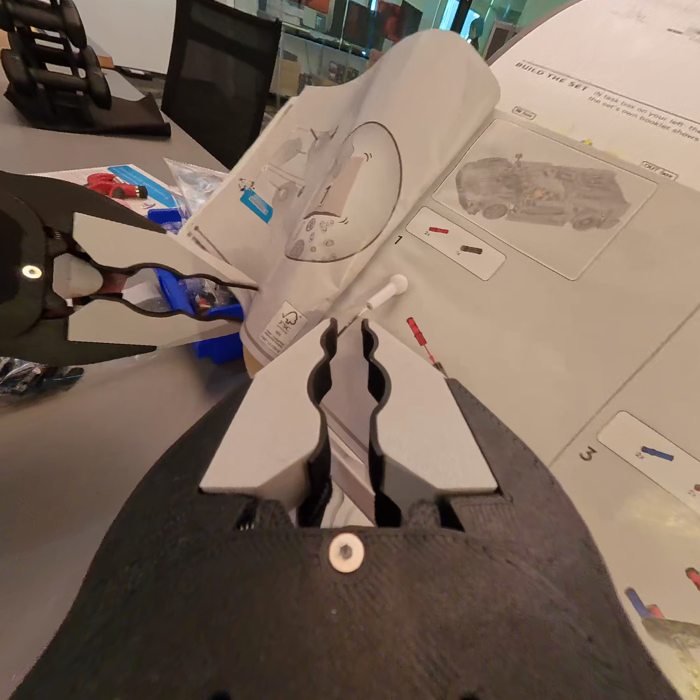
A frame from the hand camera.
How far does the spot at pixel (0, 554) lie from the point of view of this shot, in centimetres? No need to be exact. Measured from the camera, the spot at pixel (0, 554) is 22 centimetres away.
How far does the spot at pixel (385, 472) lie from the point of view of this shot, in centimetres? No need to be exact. Measured from the camera, the spot at pixel (385, 472) is 7 centimetres away.
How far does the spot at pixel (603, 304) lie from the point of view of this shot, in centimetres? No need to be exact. Measured from the camera, the spot at pixel (603, 304) is 13 centimetres away.
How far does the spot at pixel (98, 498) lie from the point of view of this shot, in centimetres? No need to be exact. Measured from the camera, the spot at pixel (98, 498) is 25 centimetres away.
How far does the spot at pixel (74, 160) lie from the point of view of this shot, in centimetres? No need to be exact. Measured from the camera, the spot at pixel (74, 160) is 64 centimetres away.
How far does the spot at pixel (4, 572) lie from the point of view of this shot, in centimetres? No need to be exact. Measured from the camera, the spot at pixel (4, 572) is 21 centimetres away.
